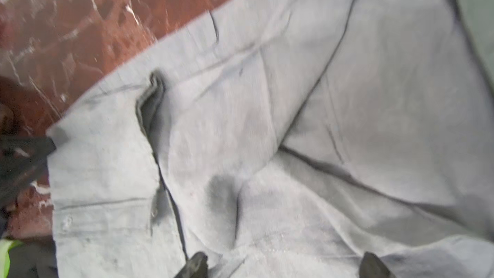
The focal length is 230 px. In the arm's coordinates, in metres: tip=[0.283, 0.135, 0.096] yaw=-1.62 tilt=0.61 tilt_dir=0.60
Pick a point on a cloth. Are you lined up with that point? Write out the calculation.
Cloth: at (346, 131)
Where the gripper would land if it went straight down: (324, 202)
Offset right in the image: about 0.016 m
Offset up in the image: about 0.050 m
Image right, in the arm's axes = (cos(yaw), sin(yaw)) = (cos(-1.62), sin(-1.62)) = (-0.049, -0.999)
Image up, in the arm's axes = (-sin(yaw), cos(yaw)) = (0.999, -0.049)
Move = offset right * image right + offset up * image up = 0.016 * (-0.049, -0.999) + 0.050 * (0.999, -0.049) = (0.049, -0.018) m
Goal = tip + move = (0.283, 0.135) + (0.049, -0.018) = (0.332, 0.117) m
Length of the move = sqrt(0.049^2 + (-0.018)^2) = 0.052 m
Lined up (within 0.02 m)? 0.052 >= 0.02, so no
